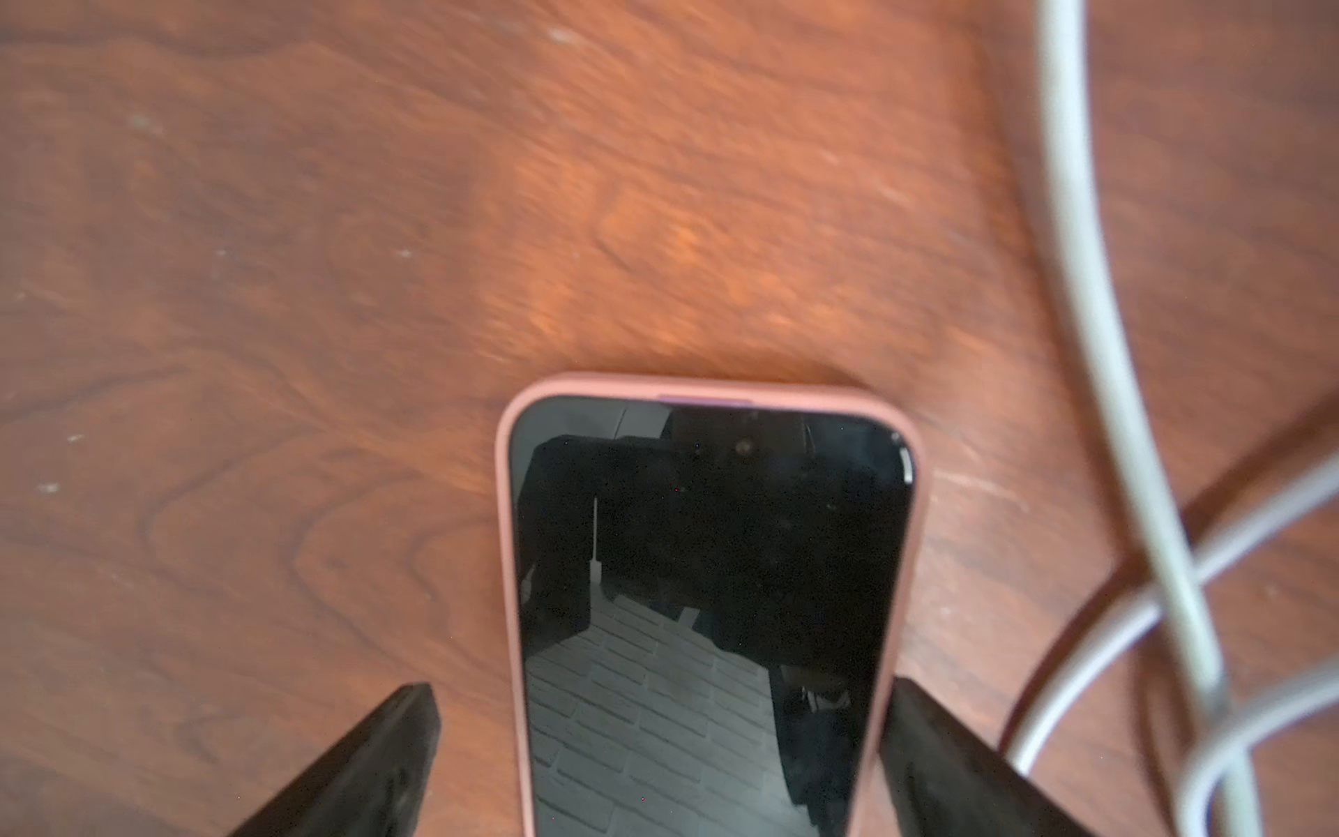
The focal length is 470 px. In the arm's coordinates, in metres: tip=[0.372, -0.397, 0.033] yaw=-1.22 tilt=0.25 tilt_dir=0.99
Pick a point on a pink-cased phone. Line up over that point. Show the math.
Pink-cased phone: pixel (709, 543)
Where the gripper would land: (664, 679)
Error right in the image ~ 0.009 m
Error up in the image ~ 0.030 m
Image right, in the arm's axes = (cos(yaw), sin(yaw)) = (cos(-1.22), sin(-1.22)) = (0.344, -0.939)
Image up, in the arm's axes = (-sin(yaw), cos(yaw)) = (0.939, 0.344)
Move = error right * image right + error up * image up = 0.009 * (0.344, -0.939) + 0.030 * (0.939, 0.344) = (0.031, 0.002) m
Goal = tip + move = (0.372, -0.397) + (0.031, 0.002) = (0.403, -0.395) m
Distance to move = sqrt(0.031**2 + 0.002**2) = 0.031 m
Lined up to begin with (within 0.02 m)? 0.031 >= 0.02, so no
